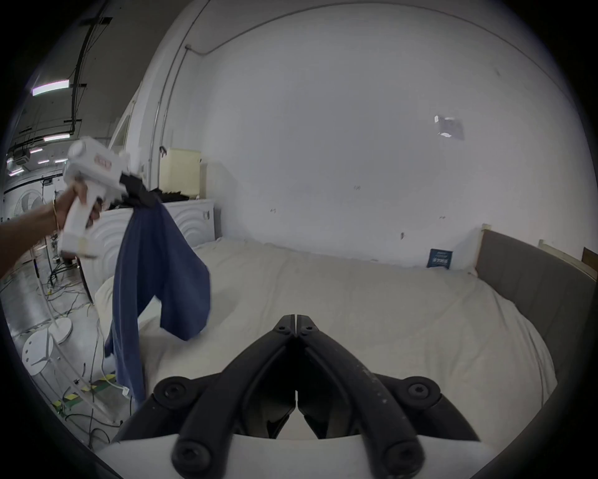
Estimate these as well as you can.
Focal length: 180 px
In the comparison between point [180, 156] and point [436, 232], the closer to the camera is point [436, 232].
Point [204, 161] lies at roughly 164.3 centimetres from the camera.
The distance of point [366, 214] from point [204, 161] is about 172.3 centimetres.
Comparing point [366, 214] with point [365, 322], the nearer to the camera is point [365, 322].
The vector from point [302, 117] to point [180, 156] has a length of 113.6 centimetres.
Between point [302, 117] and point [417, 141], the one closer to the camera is point [417, 141].
